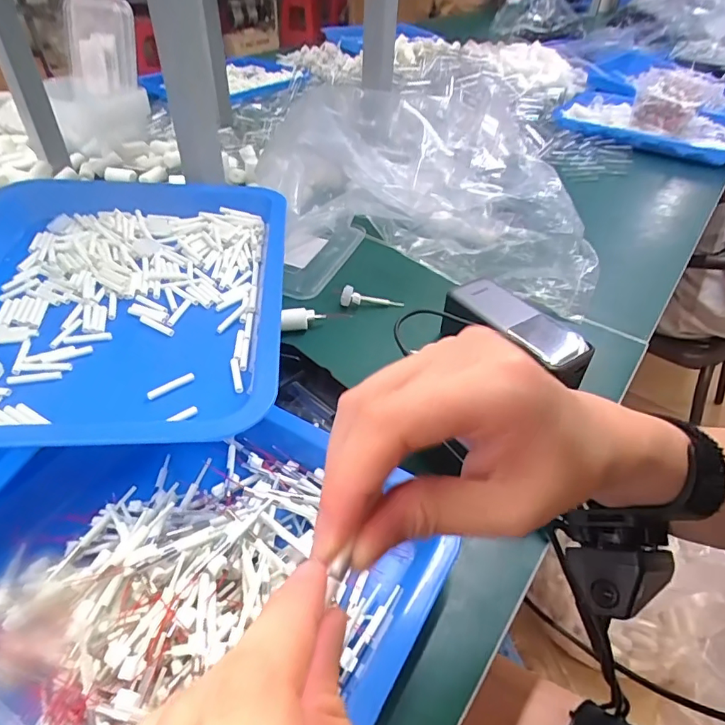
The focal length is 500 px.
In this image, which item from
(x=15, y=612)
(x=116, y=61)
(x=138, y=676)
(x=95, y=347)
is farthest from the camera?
(x=116, y=61)

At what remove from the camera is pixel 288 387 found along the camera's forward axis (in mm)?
394

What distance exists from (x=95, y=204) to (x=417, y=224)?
1.072ft

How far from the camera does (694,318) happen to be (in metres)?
0.944

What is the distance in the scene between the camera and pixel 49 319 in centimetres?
36.6

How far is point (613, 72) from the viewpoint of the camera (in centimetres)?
102.0

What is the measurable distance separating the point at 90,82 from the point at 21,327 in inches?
23.31

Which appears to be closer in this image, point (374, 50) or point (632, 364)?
point (632, 364)

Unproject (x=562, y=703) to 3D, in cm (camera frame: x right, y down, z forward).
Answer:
(17.8, 30.3, 44.2)

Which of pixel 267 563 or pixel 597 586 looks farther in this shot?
pixel 267 563

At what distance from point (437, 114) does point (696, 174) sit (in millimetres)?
481

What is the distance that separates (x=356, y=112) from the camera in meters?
0.672

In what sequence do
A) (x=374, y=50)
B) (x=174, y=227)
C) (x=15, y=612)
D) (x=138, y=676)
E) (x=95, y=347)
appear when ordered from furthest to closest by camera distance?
(x=374, y=50) → (x=174, y=227) → (x=95, y=347) → (x=15, y=612) → (x=138, y=676)

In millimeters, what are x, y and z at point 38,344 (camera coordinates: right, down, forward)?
(-224, -12, 345)

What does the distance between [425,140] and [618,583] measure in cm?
47.5

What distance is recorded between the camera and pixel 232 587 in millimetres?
271

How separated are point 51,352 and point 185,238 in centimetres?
17.1

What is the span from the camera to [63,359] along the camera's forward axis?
1.090 ft

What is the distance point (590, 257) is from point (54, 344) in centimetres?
49.6

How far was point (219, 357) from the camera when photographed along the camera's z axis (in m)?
0.345

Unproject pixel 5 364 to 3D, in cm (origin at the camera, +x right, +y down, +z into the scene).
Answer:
(-23.4, 0.1, 32.5)

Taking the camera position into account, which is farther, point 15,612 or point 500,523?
point 15,612

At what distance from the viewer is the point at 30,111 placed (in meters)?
0.664
